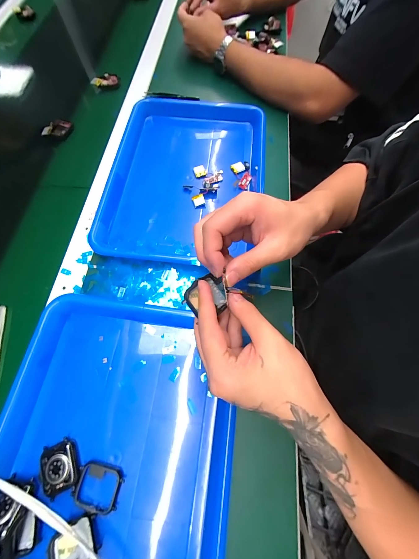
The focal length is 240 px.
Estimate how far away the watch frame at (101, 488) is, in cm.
24.7
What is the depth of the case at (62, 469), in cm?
25.2
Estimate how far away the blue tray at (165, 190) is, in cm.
40.8
